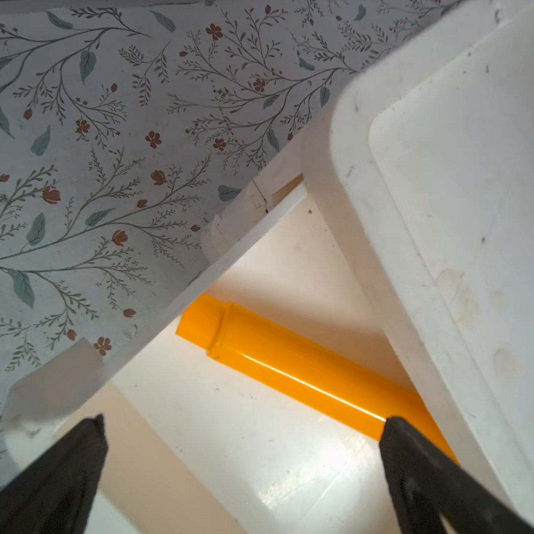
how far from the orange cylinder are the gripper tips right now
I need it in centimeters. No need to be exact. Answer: 7 cm
